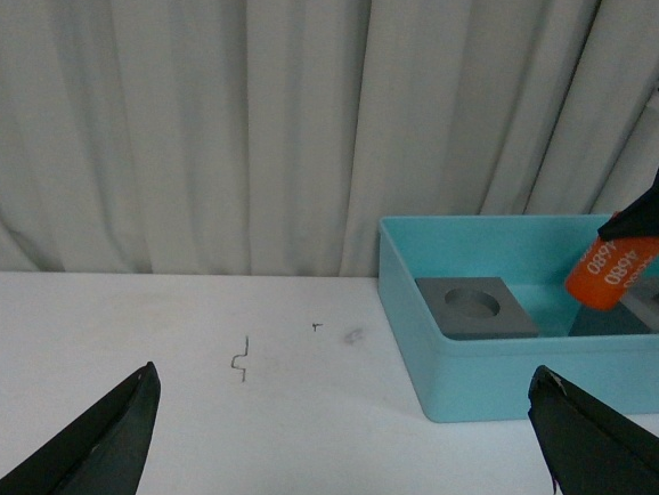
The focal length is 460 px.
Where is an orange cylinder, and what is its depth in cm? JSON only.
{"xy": [611, 265], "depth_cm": 37.8}
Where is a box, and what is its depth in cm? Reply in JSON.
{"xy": [468, 381], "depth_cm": 37.7}
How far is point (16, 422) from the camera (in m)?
0.412
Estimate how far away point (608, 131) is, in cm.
50.1
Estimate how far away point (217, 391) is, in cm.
44.6
